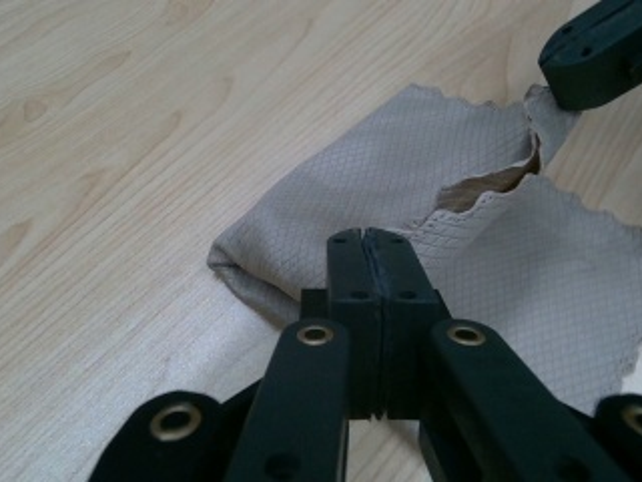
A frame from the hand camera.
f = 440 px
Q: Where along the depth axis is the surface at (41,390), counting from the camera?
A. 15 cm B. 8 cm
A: A.
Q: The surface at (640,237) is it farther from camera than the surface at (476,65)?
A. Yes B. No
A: B.
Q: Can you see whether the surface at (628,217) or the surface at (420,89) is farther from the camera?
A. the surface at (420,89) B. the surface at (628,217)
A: A.
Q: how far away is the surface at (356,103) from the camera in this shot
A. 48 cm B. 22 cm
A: B.
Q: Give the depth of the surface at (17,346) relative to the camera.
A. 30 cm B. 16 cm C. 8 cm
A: B.
